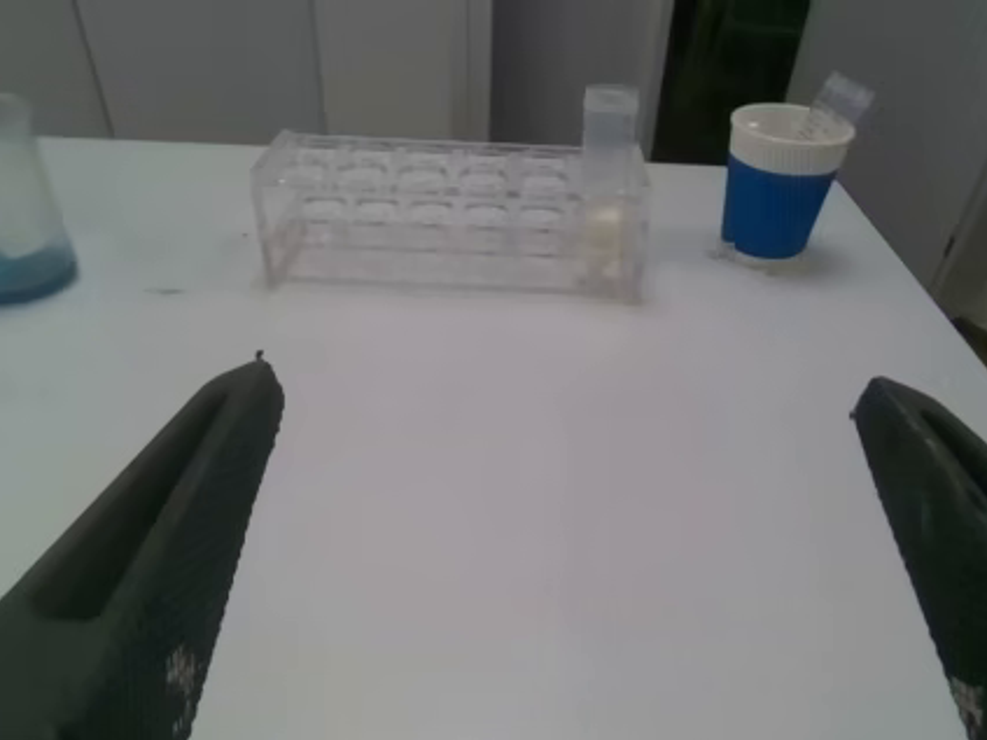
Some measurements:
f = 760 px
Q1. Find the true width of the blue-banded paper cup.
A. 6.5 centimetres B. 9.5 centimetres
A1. A

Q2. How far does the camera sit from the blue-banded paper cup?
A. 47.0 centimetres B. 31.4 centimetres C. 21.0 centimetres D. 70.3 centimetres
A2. A

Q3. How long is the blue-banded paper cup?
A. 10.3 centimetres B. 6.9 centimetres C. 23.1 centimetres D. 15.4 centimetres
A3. A

